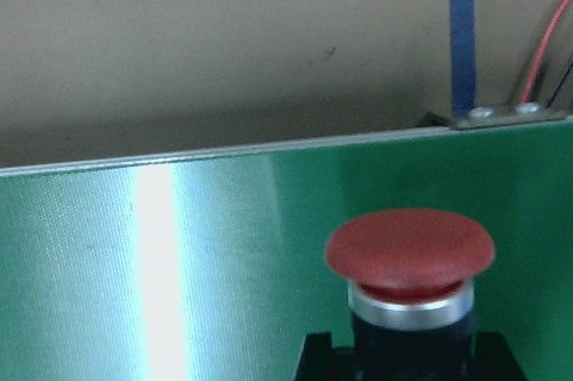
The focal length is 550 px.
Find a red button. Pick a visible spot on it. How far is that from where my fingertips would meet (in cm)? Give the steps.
Where the fingertips would meet: at (403, 367), depth ≈ 16.0 cm
Red button: at (409, 255), depth ≈ 13.3 cm
Forward = object depth − fingertip depth = 13.3 − 16.0 = -2.7 cm
Right of the fingertips ≈ -0.1 cm
Down from the fingertips ≈ -3.7 cm
Total distance = √(forward² + right² + down²) = √((-2.7)² + (-0.1)² + (-3.7)²) = 4.6 cm
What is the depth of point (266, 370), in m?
0.183
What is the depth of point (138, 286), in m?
0.180
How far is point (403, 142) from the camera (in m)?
0.167
